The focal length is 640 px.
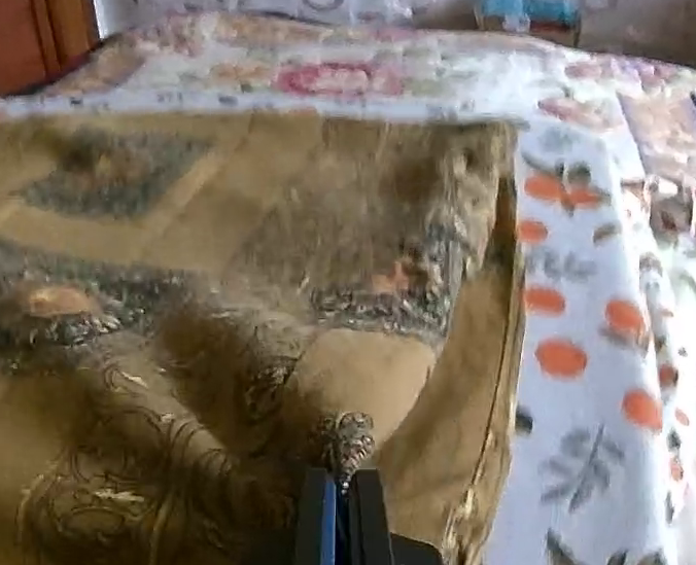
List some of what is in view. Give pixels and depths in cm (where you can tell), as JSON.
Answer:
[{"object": "fruit-print sheet", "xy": [591, 451]}, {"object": "floral quilt", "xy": [395, 80], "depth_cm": 127.8}]

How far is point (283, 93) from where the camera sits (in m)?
1.241

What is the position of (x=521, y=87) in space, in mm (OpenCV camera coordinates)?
(357, -406, 1248)

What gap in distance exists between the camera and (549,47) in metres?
1.430

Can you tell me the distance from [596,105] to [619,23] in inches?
35.26

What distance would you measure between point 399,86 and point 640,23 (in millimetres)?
1105

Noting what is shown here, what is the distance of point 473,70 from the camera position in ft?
4.302

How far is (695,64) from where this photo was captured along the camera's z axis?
1833mm

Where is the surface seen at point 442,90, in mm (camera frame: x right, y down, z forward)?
(190, -391, 1246)

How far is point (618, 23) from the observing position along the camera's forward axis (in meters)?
1.830

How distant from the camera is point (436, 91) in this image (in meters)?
1.240

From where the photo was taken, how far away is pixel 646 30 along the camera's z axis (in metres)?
1.816

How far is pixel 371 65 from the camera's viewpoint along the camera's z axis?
134.1 cm
